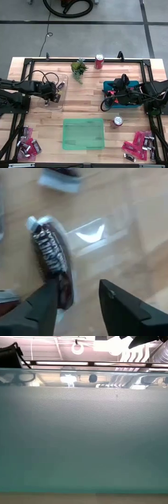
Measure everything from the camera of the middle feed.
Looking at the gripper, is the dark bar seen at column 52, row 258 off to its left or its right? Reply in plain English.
Aligning the TCP with the dark bar seen at column 52, row 258 requires a shift to the left.
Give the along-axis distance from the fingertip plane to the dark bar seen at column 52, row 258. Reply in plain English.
Along the gripper's pointing direction, the dark bar seen at column 52, row 258 lies ahead of the fingertips by 0.5 cm.
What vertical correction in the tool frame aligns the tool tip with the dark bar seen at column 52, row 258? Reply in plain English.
In the tool frame, the up-or-down offset from the tool line to the dark bar seen at column 52, row 258 is 1.8 cm up.
